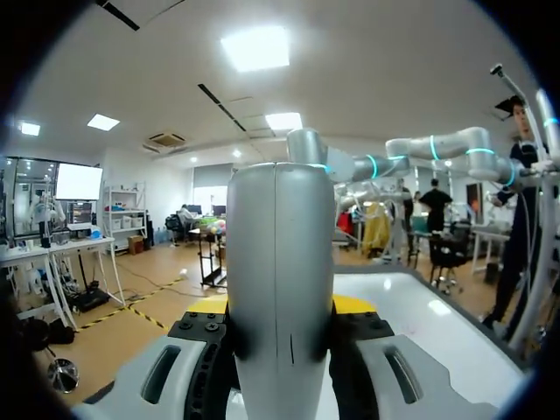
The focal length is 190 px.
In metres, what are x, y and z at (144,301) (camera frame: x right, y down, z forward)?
(-1.565, 0.950, 1.479)

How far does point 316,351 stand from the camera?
0.071 m

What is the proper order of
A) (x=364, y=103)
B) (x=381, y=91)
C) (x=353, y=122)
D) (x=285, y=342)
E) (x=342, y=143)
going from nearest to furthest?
(x=285, y=342) → (x=381, y=91) → (x=364, y=103) → (x=353, y=122) → (x=342, y=143)

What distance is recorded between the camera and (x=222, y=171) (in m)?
5.389

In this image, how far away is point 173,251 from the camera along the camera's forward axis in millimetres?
3794

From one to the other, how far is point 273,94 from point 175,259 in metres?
3.493

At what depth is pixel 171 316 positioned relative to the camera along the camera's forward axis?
135.3cm

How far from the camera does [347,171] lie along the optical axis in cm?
51.2

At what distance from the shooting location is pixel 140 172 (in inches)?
147.72

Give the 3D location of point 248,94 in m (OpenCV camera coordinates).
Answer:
(-0.514, -1.743, 2.178)

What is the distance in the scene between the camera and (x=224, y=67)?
5.043 feet

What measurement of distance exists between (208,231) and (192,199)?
13.214ft

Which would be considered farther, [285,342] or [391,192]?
[391,192]

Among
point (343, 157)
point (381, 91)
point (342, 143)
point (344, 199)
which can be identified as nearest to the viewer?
point (343, 157)

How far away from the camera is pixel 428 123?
234.2 centimetres

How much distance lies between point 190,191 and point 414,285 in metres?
6.321

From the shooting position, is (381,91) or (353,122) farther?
(353,122)

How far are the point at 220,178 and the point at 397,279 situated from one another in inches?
219.81

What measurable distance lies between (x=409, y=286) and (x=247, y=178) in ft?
2.094

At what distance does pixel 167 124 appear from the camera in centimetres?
264.5

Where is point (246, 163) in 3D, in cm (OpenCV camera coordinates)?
(-112.6, -159.1, 526.3)

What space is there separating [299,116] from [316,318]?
10.931ft

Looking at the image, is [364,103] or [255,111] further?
[255,111]
